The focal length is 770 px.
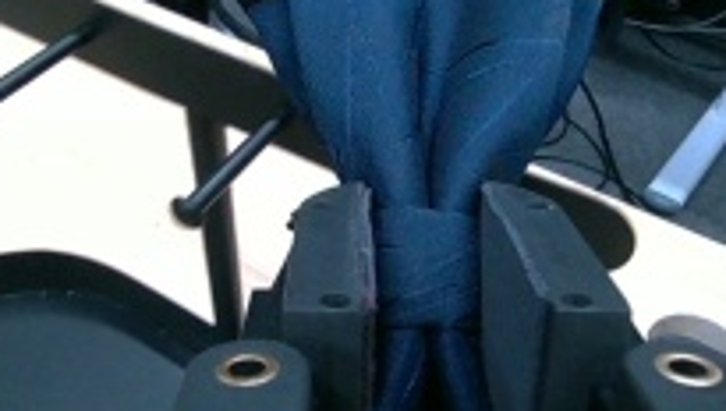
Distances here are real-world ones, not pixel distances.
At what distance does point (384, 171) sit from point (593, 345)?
0.160 feet

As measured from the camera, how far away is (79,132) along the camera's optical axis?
477 millimetres

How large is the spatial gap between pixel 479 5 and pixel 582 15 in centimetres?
1.8

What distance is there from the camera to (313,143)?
19.8 centimetres

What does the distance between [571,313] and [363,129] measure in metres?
0.053

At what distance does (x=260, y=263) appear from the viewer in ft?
1.326

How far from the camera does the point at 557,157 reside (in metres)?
1.479

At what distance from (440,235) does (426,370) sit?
0.063ft

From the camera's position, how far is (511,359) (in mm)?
88

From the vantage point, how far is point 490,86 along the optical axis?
0.120 metres

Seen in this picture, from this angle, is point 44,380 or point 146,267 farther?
point 146,267

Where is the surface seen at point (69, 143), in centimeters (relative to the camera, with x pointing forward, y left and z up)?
(46.9, 18.0, 3.8)

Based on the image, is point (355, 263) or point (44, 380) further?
point (44, 380)

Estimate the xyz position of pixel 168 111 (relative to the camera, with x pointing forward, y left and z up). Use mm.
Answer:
(498, 126, 60)

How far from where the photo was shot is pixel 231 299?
280 millimetres

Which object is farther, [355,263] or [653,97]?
[653,97]

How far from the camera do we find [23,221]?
1.376ft

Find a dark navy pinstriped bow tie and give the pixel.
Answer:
(426,12)
